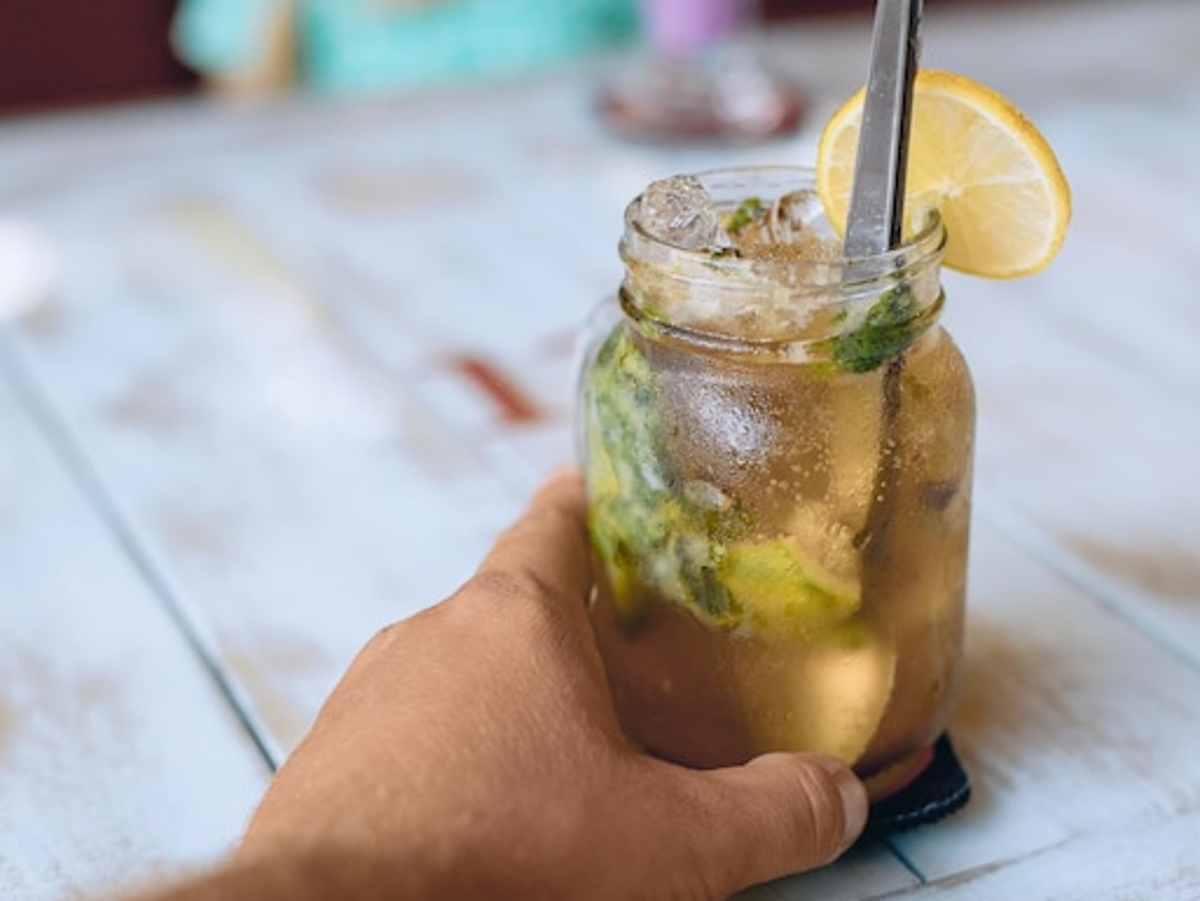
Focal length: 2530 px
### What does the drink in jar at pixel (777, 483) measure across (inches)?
~3.2 inches

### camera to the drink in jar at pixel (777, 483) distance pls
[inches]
~21.0 inches

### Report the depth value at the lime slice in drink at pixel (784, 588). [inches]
~21.2 inches

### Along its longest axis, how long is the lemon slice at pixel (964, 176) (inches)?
~2.2 inches

